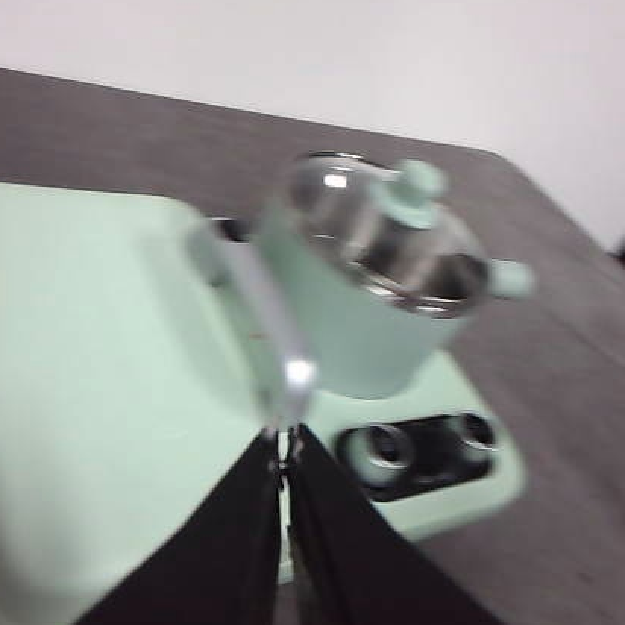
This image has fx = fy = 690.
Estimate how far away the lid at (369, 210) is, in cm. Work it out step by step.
True size ≈ 15.0 cm
Edge pixels: (294, 165), (487, 280)
Size in the image = sqrt((487 - 294)^2 + (280 - 165)^2) = 225 px
Depth = focal length * true size / size in the image = 690 * 15.0 / 225 = 46.0 cm
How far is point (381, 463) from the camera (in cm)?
38.9
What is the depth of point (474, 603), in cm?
7.2
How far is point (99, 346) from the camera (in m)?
0.348
